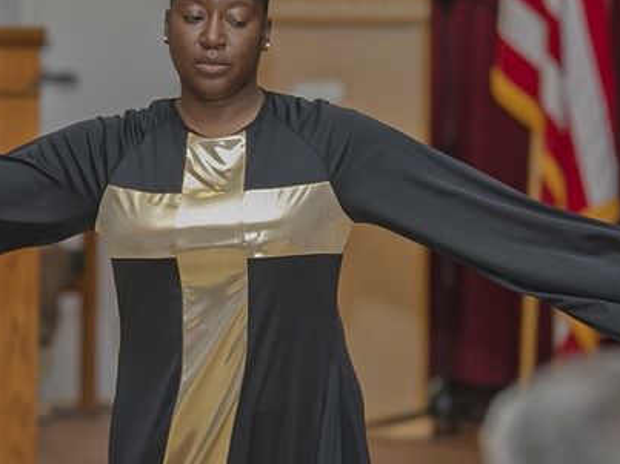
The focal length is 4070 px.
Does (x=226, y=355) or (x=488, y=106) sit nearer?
(x=226, y=355)

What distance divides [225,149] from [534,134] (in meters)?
6.47

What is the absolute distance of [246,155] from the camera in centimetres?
655

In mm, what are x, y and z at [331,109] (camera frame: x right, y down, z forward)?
(35, -201, 6693)

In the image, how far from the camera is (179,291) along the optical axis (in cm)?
663

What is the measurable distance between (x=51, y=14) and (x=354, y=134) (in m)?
8.19

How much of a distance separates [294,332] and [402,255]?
684cm

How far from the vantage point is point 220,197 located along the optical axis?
6.56 metres

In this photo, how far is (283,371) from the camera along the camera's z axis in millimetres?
6658

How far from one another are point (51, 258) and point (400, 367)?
1335mm

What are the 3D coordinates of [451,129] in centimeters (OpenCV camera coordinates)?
(47, -34, 1360)

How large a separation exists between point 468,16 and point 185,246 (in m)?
7.92

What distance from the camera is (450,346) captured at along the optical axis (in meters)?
14.7

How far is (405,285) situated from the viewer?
13530 millimetres

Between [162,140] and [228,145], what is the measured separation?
5.0 inches

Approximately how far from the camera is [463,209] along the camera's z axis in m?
6.69

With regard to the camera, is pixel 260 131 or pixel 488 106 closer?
pixel 260 131

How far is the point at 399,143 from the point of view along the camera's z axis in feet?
21.8

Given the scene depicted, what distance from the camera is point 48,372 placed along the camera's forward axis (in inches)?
570

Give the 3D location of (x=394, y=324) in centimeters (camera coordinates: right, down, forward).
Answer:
(28, 31, 1355)
